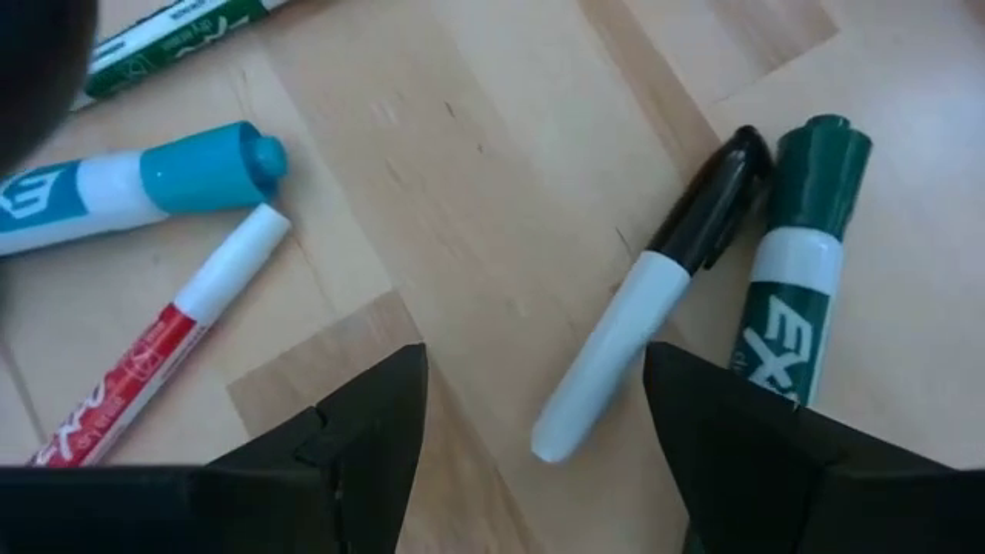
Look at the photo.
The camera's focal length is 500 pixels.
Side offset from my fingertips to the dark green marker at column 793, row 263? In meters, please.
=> Right 0.052 meters
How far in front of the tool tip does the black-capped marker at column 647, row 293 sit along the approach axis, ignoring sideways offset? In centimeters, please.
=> 0.6 centimeters
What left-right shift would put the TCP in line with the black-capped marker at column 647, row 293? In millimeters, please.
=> Right 23 millimeters
